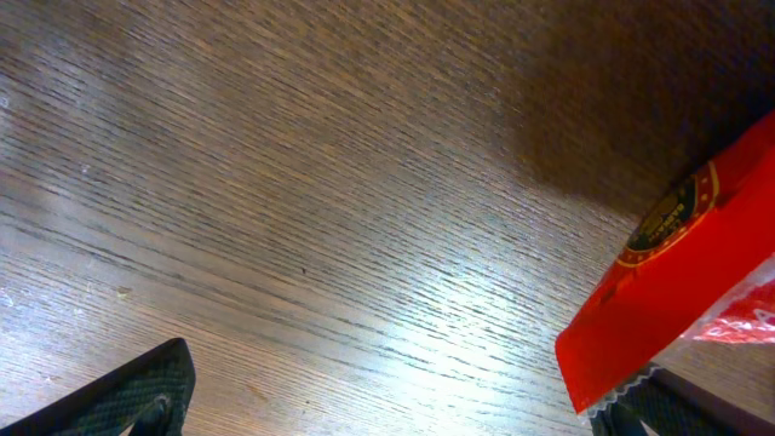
Along the gripper's own axes, the red packet at <678, 291> is offset from the fingertips by 5.5 centimeters to the right, 2.8 centimeters up and 1.1 centimeters back.
